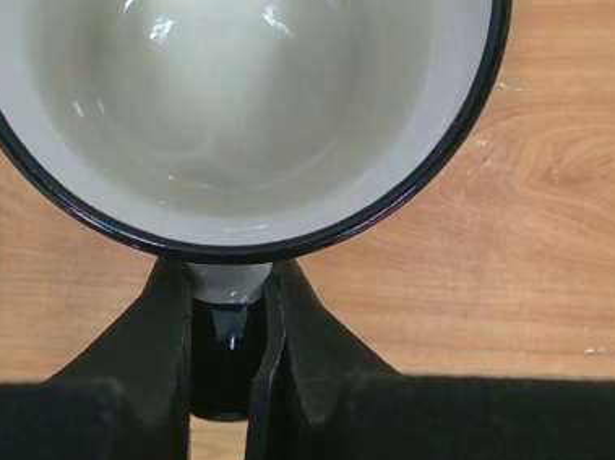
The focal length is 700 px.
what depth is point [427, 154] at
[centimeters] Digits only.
11.5

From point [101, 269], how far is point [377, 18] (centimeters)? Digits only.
12.4

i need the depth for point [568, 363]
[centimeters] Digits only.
23.0

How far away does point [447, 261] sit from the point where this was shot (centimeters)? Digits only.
22.1

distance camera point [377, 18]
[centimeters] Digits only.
13.1

